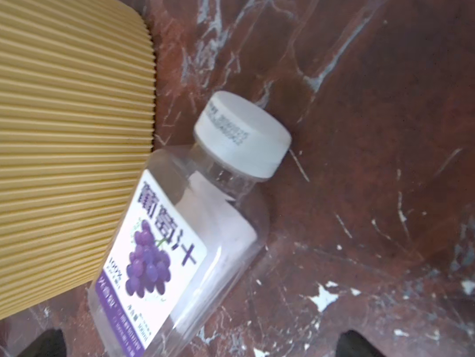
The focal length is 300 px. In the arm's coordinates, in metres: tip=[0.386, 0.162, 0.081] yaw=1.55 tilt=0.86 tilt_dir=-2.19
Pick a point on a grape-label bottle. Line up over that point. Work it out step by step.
Grape-label bottle: pixel (194, 227)
Where the gripper would land: (292, 279)
Offset right in the picture ~ -0.024 m
Offset up in the picture ~ 0.028 m
Picture right, in the arm's axes = (cos(yaw), sin(yaw)) = (cos(1.55), sin(1.55)) = (0.021, 1.000)
Picture up, in the arm's axes = (-sin(yaw), cos(yaw)) = (-1.000, 0.021)
Move = offset right * picture right + offset up * picture up = -0.024 * (0.021, 1.000) + 0.028 * (-1.000, 0.021) = (-0.029, -0.023) m
Target = tip + move = (0.386, 0.162) + (-0.029, -0.023) = (0.357, 0.139) m
Length of the move = sqrt((-0.029)**2 + (-0.023)**2) = 0.037 m
Lined up to begin with (within 0.02 m)? 0.037 >= 0.02, so no
